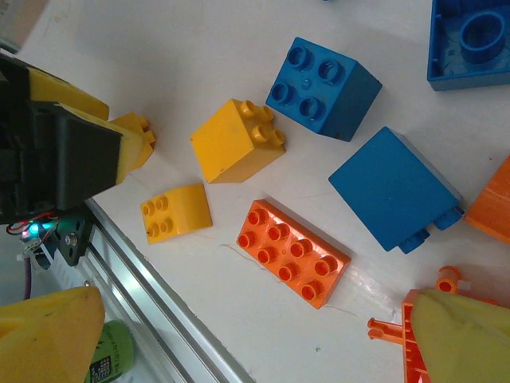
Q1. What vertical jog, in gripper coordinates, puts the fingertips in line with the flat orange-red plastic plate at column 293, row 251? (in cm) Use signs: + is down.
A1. 3.2

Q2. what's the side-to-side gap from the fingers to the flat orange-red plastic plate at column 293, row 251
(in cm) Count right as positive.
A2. 2.0

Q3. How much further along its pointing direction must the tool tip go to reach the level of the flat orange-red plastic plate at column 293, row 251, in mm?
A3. 67

